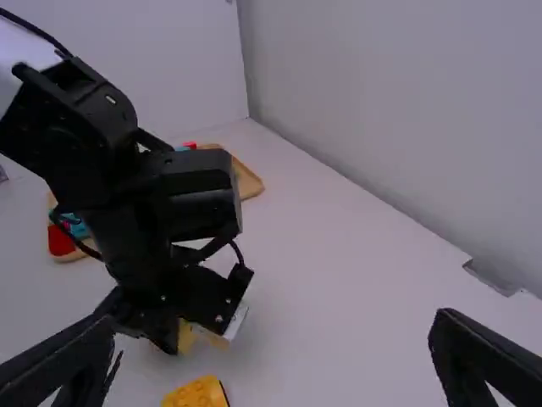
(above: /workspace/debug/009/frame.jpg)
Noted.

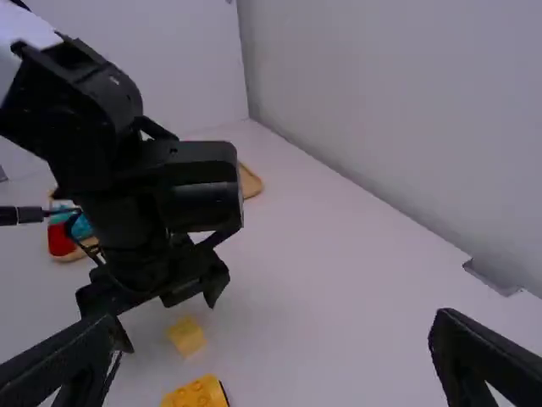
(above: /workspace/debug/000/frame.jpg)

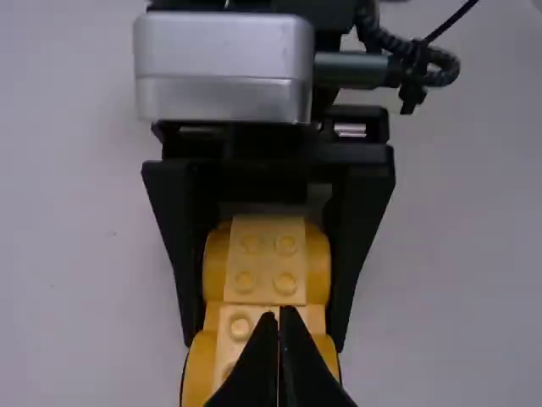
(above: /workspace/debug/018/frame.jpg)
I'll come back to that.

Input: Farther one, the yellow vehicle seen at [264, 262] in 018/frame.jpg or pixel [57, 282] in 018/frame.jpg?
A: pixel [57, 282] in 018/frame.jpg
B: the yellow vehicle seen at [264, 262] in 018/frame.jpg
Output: A
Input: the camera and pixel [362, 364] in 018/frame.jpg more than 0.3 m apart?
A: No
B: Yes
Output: A
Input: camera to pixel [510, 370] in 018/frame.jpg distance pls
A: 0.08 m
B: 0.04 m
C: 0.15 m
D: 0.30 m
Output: C
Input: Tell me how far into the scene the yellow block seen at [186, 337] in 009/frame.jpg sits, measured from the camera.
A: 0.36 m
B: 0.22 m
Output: A
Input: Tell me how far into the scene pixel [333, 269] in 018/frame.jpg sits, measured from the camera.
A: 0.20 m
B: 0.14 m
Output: B
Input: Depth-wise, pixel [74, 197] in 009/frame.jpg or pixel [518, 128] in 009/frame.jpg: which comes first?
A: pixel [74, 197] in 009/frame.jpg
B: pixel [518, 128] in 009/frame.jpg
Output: A
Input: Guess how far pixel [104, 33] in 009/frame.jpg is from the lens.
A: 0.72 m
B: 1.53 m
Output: A
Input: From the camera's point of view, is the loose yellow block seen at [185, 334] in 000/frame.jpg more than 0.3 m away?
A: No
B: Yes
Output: B
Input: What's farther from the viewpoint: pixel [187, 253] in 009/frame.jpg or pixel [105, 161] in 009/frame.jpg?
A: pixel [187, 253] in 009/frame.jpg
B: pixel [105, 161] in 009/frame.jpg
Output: A
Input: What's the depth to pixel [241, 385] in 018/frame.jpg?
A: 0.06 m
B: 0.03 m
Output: A
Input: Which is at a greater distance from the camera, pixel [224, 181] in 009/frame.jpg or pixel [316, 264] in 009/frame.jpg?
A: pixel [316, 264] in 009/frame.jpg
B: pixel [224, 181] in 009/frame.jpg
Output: A
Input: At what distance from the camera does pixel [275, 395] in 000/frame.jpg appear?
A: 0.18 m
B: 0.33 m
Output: B
